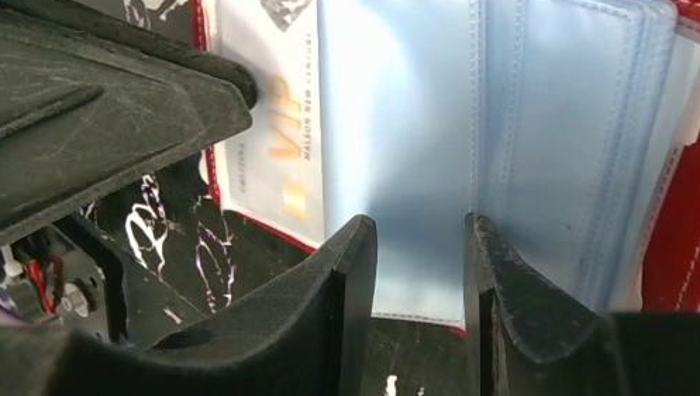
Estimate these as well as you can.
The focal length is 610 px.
[request] What depth does the camera see the surface at 144,343 at? Tell me briefly.
[reply] Around 33.1cm.
[request] What is the distance between the camera and the surface at 638,183? Tell me briefly.
[reply] Somewhere near 11.4cm.
[request] From where the camera sits, does the surface at 17,55 lie nearer than the surface at 516,21?
[reply] no
[request] The surface at 352,276 — depth? Tell me briefly.
[reply] Its depth is about 11.3cm.
[request] Is the surface at 400,292 at less than 23cm from the camera?
[reply] yes
